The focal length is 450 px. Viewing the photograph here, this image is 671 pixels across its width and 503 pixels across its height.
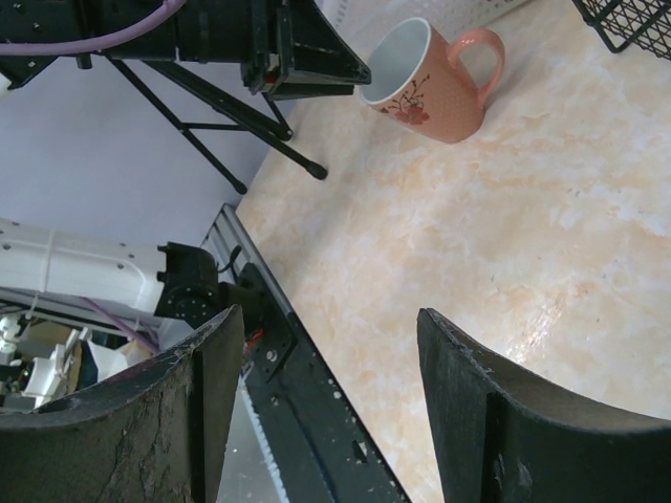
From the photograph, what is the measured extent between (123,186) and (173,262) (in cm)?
31.7

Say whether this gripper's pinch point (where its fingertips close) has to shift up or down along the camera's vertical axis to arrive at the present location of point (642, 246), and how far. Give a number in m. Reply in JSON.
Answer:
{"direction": "up", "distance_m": 0.025}

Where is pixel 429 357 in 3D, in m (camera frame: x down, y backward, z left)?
(0.030, -0.128, -0.027)

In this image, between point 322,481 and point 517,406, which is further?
point 322,481

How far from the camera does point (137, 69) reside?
0.623m

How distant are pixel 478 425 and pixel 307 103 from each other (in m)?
0.699

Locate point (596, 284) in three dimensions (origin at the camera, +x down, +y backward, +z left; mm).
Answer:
(22, -298, -174)

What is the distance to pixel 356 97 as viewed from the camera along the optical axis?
61.3cm

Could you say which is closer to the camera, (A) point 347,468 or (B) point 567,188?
(B) point 567,188

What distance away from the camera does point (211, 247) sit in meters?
0.829

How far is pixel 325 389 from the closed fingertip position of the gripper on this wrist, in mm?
342

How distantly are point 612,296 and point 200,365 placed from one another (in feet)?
0.923

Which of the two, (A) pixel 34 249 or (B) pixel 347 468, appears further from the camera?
(A) pixel 34 249

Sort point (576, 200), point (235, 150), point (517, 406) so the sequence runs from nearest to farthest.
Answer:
point (517, 406) → point (576, 200) → point (235, 150)

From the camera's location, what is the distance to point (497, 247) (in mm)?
368

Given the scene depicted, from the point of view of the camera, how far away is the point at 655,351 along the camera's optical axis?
260mm

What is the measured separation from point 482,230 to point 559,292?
89 mm

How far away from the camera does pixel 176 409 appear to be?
0.085 m

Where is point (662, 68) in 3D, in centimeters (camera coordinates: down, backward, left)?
(-12.8, -31.1, -22.9)

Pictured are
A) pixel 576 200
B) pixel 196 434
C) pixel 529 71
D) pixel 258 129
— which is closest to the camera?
pixel 196 434

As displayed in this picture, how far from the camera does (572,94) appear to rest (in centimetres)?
35.9

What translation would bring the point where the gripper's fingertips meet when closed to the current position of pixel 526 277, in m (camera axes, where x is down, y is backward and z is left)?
(-0.002, -0.190, -0.146)

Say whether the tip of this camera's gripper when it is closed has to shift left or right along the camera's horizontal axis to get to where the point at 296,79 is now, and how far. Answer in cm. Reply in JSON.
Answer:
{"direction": "left", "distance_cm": 2.9}

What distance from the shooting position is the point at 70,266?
0.461 metres

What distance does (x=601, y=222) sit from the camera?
12.17 inches

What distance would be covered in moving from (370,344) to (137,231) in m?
0.544
